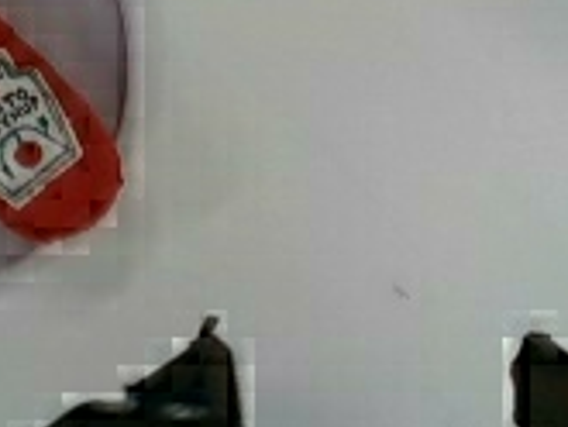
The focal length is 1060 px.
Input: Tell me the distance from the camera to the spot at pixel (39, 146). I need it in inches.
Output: 18.0 inches
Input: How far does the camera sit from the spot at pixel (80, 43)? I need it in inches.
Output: 20.4 inches
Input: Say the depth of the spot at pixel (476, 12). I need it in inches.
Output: 21.5 inches
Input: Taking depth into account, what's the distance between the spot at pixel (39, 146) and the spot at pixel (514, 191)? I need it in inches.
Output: 9.5 inches
